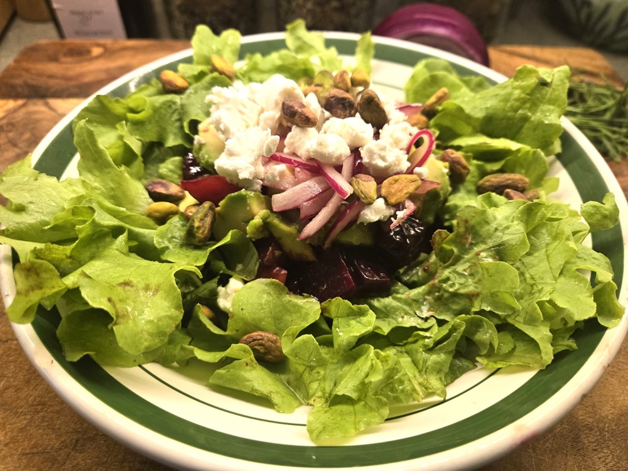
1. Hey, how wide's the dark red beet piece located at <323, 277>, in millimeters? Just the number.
26
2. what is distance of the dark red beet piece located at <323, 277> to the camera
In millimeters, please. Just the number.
282
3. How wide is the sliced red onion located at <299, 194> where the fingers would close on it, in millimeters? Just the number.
8
